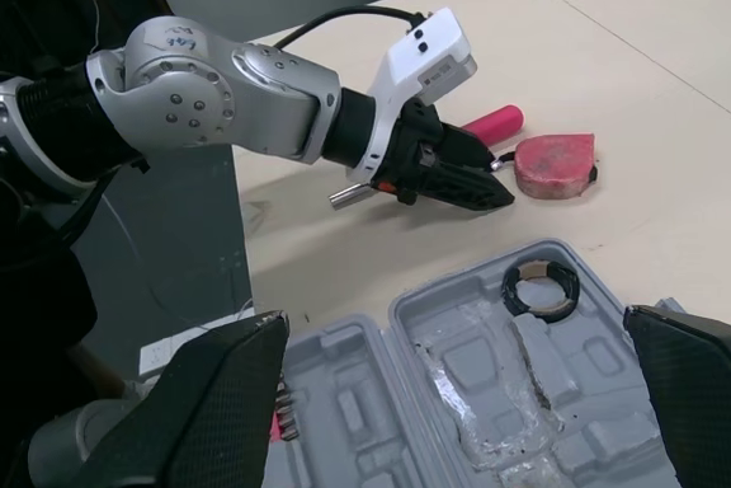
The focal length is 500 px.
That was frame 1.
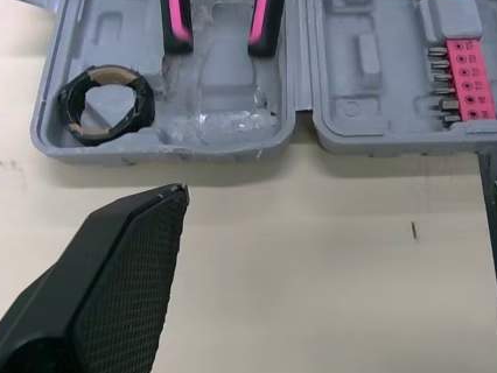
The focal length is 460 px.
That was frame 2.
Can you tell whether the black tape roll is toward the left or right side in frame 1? right
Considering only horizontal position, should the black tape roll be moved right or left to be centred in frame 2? right
